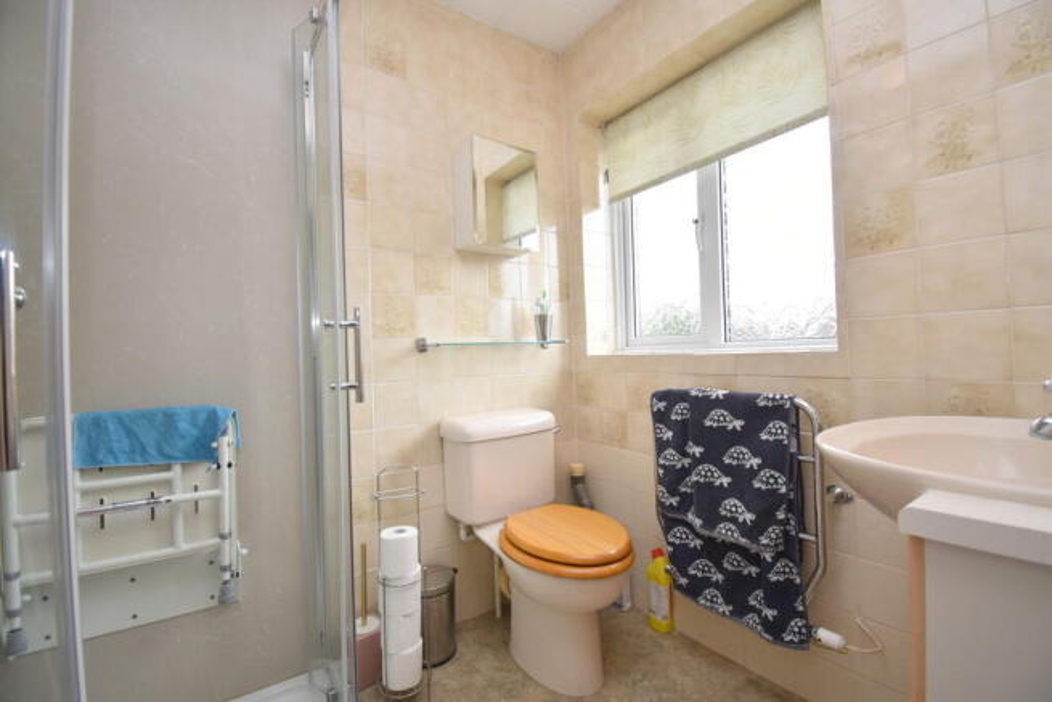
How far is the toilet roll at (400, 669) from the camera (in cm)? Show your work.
Endpoints: (421, 638), (387, 690)
Actual size ≈ 18.8 cm
Apparent size = √((421 − 387)² + (690 − 638)²) = 62 px
Focal length ≈ 440 px
Depth = focal length × actual size / apparent size = 440 × 18.8 / 62 = 133.4 cm
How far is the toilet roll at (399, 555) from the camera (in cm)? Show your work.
Endpoints: (399, 525), (399, 578)
Actual size ≈ 15.9 cm
Apparent size = 578 − 525 = 53 px
Depth = focal length × actual size / apparent size = 440 × 15.9 / 53 = 132.0 cm
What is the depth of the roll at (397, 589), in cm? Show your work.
Endpoints: (421, 565), (380, 613)
Actual size ≈ 18.2 cm
Apparent size = √((421 − 380)² + (613 − 565)²) = 63 px
Depth = focal length × actual size / apparent size = 440 × 18.2 / 63 = 127.1 cm
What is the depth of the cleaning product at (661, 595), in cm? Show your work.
Endpoints: (657, 547), (660, 632)
Actual size ≈ 29.6 cm
Apparent size = √((660 − 657)² + (632 − 547)²) = 85 px
Depth = focal length × actual size / apparent size = 440 × 29.6 / 85 = 153.2 cm
